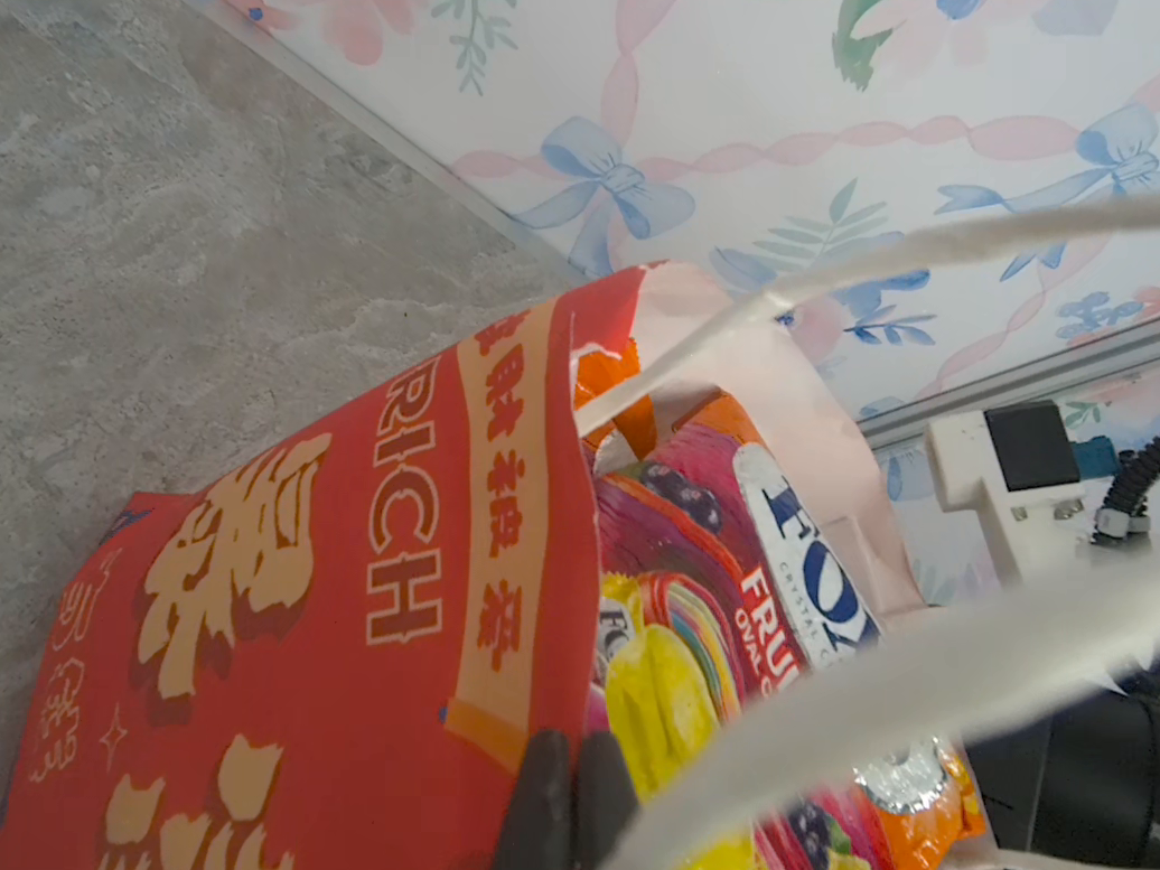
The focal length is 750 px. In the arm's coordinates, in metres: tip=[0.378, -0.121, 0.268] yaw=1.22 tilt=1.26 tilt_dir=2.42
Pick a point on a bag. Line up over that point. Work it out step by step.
Bag: at (320, 641)
Where the gripper would land: (399, 803)
Gap right in the image ≈ -0.006 m
Gap up in the image ≈ 0.025 m
Image right, in the arm's axes = (cos(yaw), sin(yaw)) = (cos(1.22), sin(1.22)) = (0.344, 0.939)
Image up, in the arm's axes = (-sin(yaw), cos(yaw)) = (-0.939, 0.344)
Move = gap right × image right + gap up × image up = -0.006 × (0.344, 0.939) + 0.025 × (-0.939, 0.344) = (-0.026, 0.003) m
New position = tip + move = (0.378, -0.121) + (-0.026, 0.003) = (0.352, -0.118) m
Length of the move = √((-0.026)² + 0.003²) = 0.026 m
Lined up to begin with (within 0.02 m)? 0.026 ≥ 0.02, so no
